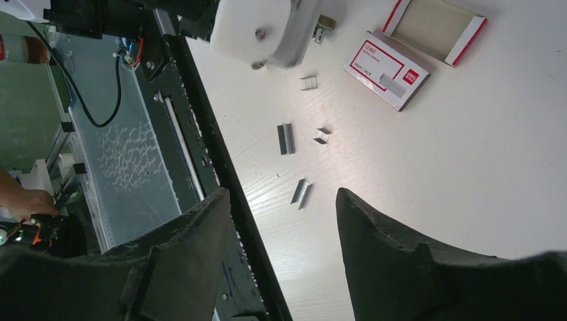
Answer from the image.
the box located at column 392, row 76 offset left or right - Right: 9.4 cm.
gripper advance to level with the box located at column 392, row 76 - 12.9 cm.
